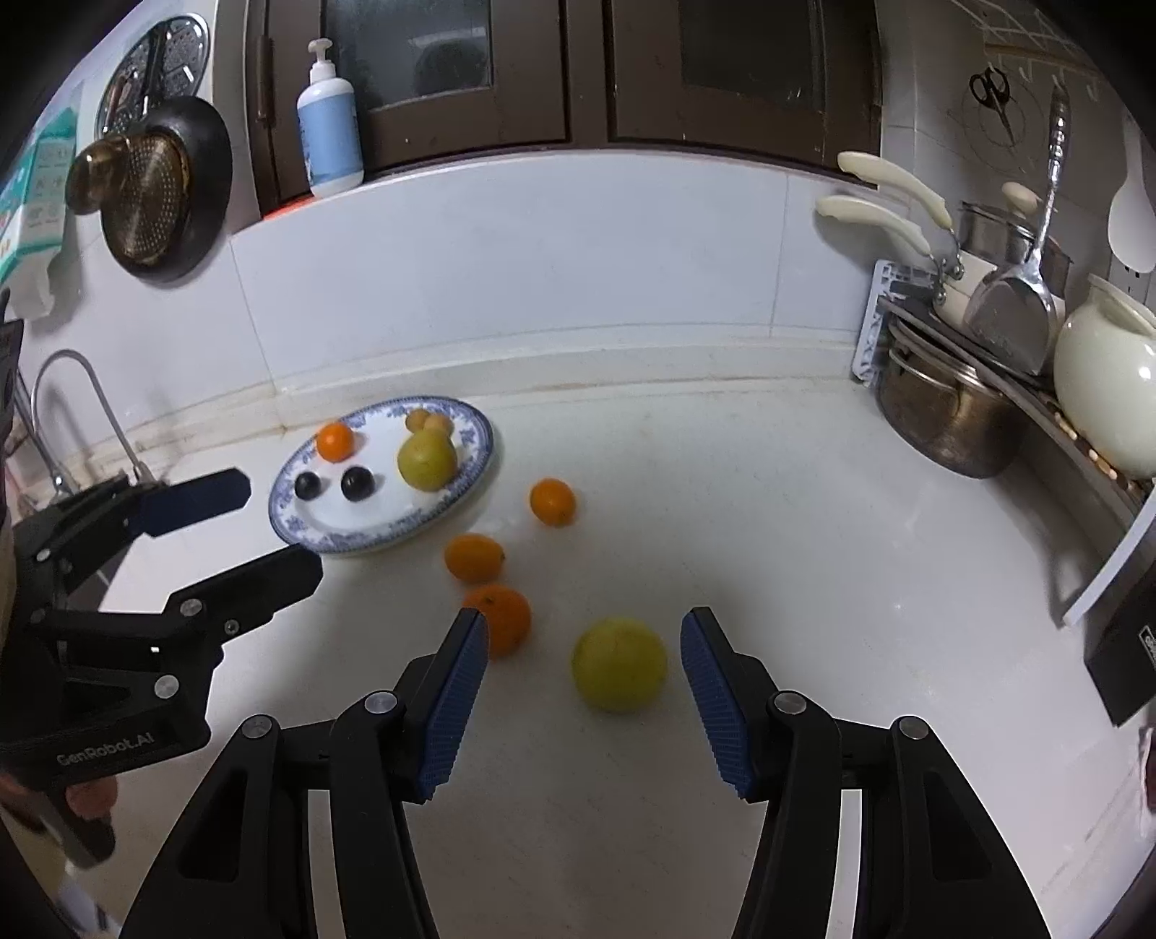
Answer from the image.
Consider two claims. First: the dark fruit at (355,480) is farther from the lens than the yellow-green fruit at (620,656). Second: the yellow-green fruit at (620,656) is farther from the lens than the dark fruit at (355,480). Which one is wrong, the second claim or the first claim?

the second claim

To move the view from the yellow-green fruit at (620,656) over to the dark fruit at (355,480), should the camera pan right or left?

left

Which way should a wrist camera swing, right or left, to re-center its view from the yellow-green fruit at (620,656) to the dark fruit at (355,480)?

left

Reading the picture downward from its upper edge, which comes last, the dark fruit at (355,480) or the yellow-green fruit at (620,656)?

the yellow-green fruit

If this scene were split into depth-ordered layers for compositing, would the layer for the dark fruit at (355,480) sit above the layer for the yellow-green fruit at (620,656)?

no

